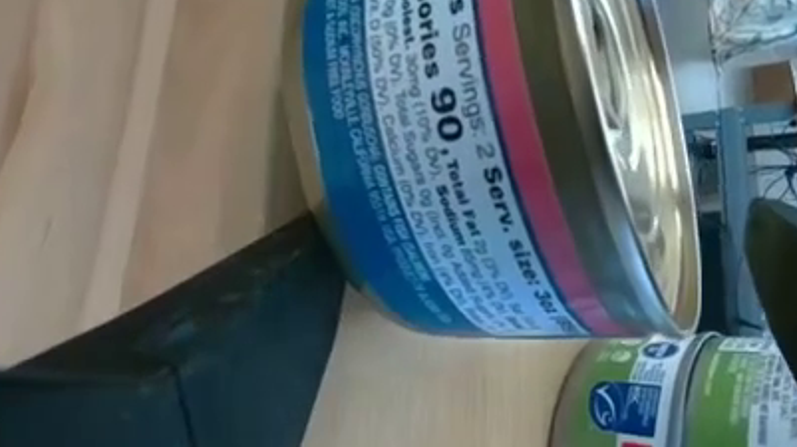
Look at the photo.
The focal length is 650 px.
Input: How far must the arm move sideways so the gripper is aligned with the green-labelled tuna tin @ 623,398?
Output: Probably 2.5 centimetres to the right.
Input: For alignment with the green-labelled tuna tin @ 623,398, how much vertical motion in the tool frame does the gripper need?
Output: You need 6.8 centimetres down.
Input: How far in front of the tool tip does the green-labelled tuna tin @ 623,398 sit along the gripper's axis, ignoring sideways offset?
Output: 3.7 centimetres from the fingertips.
